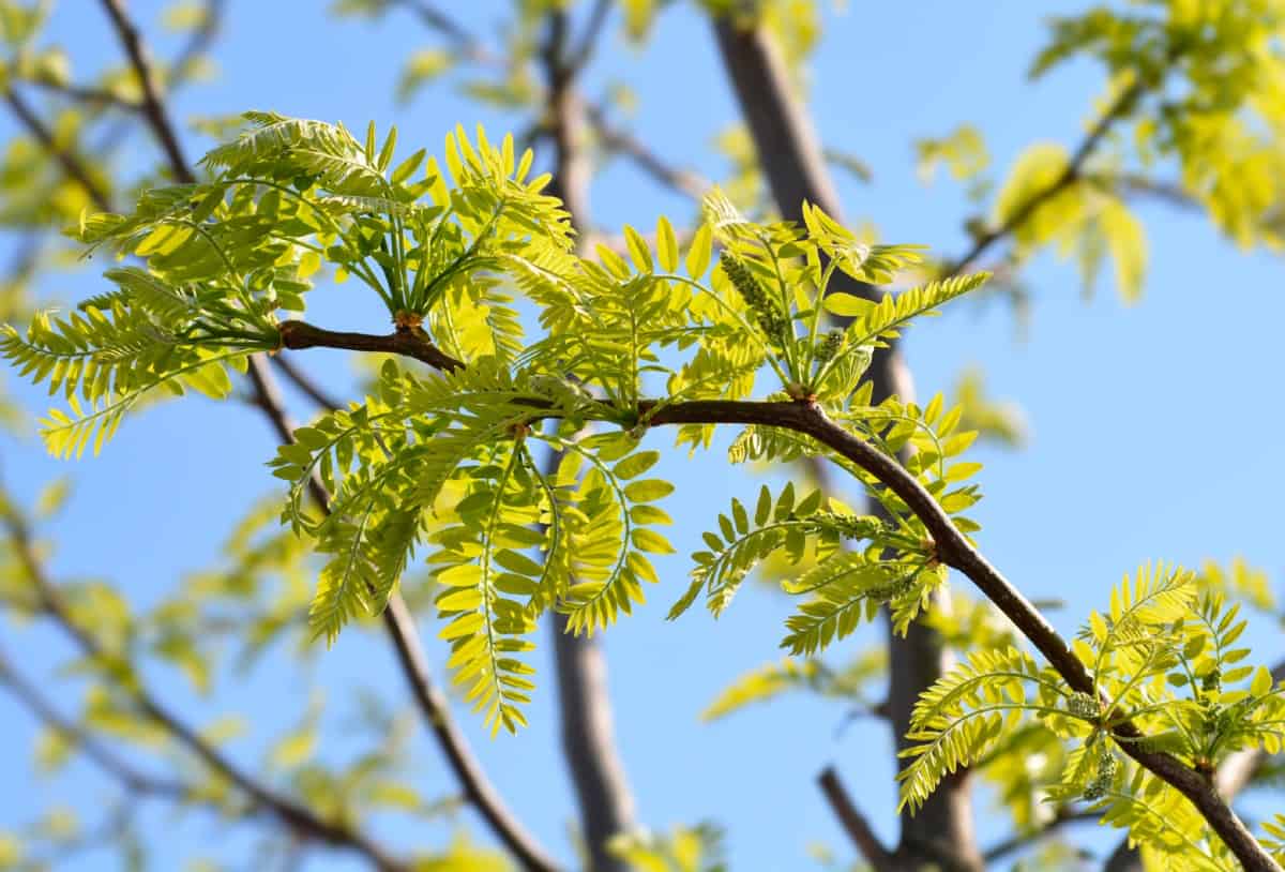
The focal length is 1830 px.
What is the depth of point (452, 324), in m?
0.539
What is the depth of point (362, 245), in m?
0.525
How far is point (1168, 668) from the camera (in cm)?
52.3
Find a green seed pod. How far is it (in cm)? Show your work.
Position in the image: (756, 299)
Endpoints: (724, 252), (784, 342)
Size in pixels = sqrt((784 - 724)^2 + (342 - 252)^2) = 108 px
True size: about 3.0 cm
Depth = focal length * true size / size in pixels = 1830 * 3.0 / 108 = 50.8 cm
